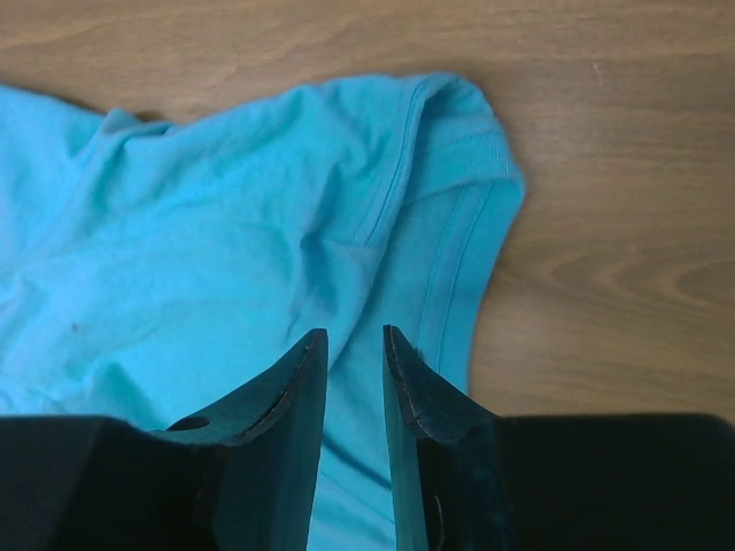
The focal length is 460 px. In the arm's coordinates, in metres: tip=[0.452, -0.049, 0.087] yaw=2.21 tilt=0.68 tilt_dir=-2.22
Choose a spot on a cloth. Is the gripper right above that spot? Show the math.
Cloth: at (172, 253)
Spot straight below the gripper: (384, 297)
Offset right in the image ≈ -0.093 m
Offset up in the image ≈ 0.019 m
Image right, in the arm's axes = (cos(yaw), sin(yaw)) = (cos(2.21), sin(2.21)) = (-0.597, 0.803)
Image up, in the arm's axes = (-sin(yaw), cos(yaw)) = (-0.803, -0.597)
Move = offset right × image right + offset up × image up = -0.093 × (-0.597, 0.803) + 0.019 × (-0.803, -0.597) = (0.040, -0.086) m
New position = tip + move = (0.452, -0.049) + (0.040, -0.086) = (0.492, -0.135) m
Distance to move = √(0.040² + (-0.086)²) = 0.095 m
Lined up (within 0.02 m)? 0.095 ≥ 0.02, so no
